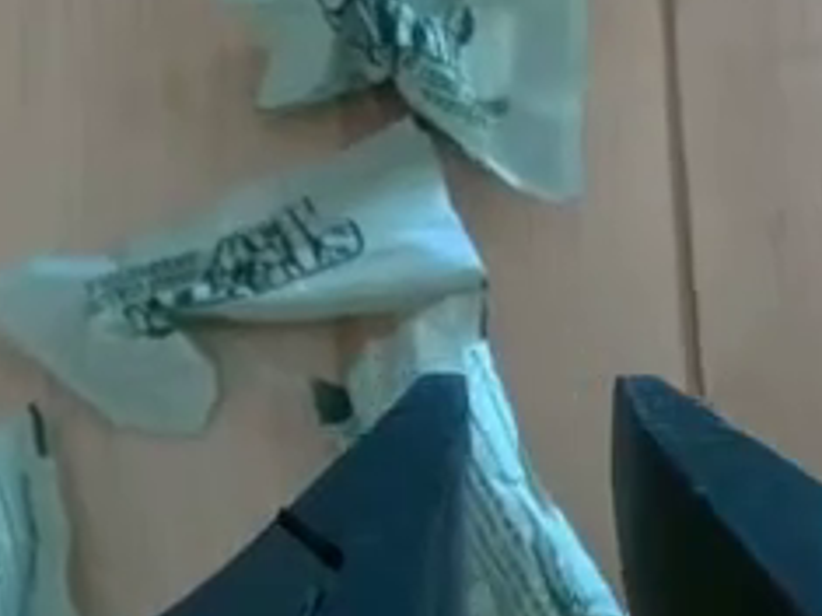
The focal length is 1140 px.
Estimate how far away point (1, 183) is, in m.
0.148
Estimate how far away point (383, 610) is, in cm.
6.3
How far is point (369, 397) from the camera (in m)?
0.139
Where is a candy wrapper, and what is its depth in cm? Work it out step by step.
Position in the image: (334, 243)
Edge pixels: (47, 370), (457, 218)
Size in the image = sqrt((457 - 47)^2 + (370 - 218)^2) = 437 px
Physical size ≈ 5.4 cm
Distance = focal length * physical size / size in the image = 1140 * 5.4 / 437 = 14.1 cm
